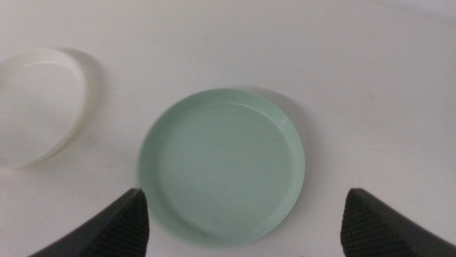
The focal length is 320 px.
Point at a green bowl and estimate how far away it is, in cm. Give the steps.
Location: (222, 171)
Endpoints: (138, 167), (304, 167)
Size in pixels = 304 − 138 = 166 px
True size ≈ 18.7 cm
Distance from the camera = focal length × true size ÷ size in pixels = 320 × 18.7 ÷ 166 = 36.0 cm
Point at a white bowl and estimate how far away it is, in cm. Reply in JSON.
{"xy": [35, 103], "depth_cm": 46.4}
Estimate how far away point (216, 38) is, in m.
0.46
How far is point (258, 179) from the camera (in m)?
0.36
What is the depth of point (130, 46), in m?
0.48
